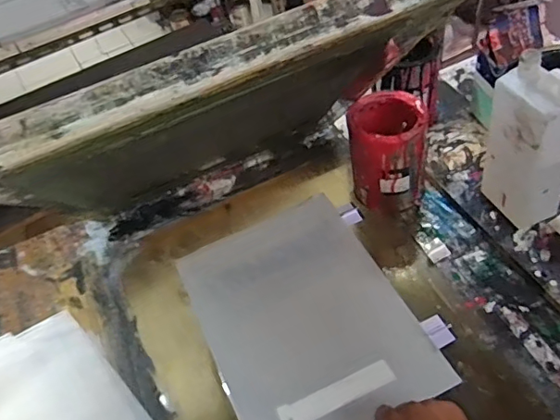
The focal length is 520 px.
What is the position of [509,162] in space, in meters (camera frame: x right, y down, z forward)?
(0.293, -0.060, 0.645)

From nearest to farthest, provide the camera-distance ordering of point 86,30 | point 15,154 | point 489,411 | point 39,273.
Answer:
point 15,154
point 489,411
point 39,273
point 86,30

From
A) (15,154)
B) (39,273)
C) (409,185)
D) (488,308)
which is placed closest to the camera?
(15,154)

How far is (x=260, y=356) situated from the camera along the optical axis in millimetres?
657

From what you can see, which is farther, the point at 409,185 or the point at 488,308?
the point at 409,185

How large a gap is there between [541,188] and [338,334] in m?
0.316

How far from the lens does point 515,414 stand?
562 mm

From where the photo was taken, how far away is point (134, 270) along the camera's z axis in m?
0.791

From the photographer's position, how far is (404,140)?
676 mm

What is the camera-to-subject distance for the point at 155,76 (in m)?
0.354

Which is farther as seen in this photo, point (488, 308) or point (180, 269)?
point (180, 269)

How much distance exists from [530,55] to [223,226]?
0.488 m

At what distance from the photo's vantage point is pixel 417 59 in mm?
802

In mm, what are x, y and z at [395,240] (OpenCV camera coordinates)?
(171, 44, 749)

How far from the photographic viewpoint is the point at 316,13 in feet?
1.221

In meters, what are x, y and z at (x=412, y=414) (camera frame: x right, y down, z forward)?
(0.129, 0.198, 0.493)

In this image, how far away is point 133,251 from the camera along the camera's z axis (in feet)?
2.681

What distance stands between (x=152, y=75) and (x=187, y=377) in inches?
16.94

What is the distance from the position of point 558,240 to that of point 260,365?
0.430 metres

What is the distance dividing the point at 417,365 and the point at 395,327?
0.180 ft

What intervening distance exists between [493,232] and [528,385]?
8.32 inches

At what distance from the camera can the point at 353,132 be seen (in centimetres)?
71.7
